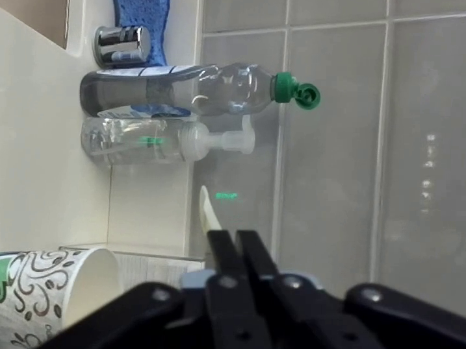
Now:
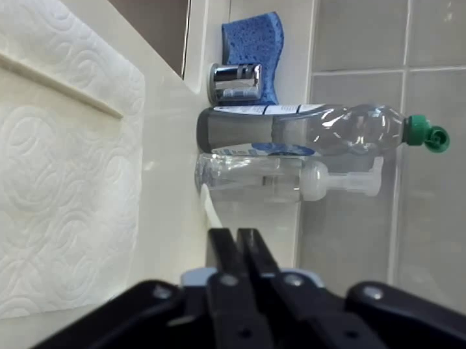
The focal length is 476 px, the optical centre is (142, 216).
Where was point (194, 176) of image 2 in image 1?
[81, 139]
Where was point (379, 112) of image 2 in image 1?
[248, 71]
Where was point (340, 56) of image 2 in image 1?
[227, 16]
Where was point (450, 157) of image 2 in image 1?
[326, 114]
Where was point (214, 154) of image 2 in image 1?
[104, 117]
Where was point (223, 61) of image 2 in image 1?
[115, 25]
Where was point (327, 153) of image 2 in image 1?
[205, 113]
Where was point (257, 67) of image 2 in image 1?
[139, 29]
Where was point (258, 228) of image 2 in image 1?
[153, 190]
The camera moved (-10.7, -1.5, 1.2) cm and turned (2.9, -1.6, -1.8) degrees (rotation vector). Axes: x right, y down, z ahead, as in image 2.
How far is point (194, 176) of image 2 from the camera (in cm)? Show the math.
Same point in image 1: (81, 139)
Lens distortion: small
With the camera's turn undone = (81, 139) rotated by (-2.9, 1.6, 1.8) degrees = (97, 162)
Shift in x = 97 − 194 = -97 px
Pixels from centre = 97 − 142 = -45 px
Depth = (focal length × move right − pixels from centre × move ahead) / shift = (476 × (-10.7) − (-45) × 1.2) / (-97) = (-5093.2 − (-54)) / (-97) = -5039.2 / (-97) = 52.0 cm
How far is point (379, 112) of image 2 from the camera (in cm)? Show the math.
Same point in image 1: (248, 71)
Lens distortion: small
With the camera's turn undone = (248, 71) rotated by (-2.9, 1.6, 1.8) degrees = (265, 100)
Shift in x = 265 − 379 = -114 px
Pixels from centre = 265 − 142 = 123 px
Depth = (focal length × move right − pixels from centre × move ahead) / shift = (476 × (-10.7) − 123 × 1.2) / (-114) = (-5093.2 − 147.6) / (-114) = -5240.8 / (-114) = 46.0 cm
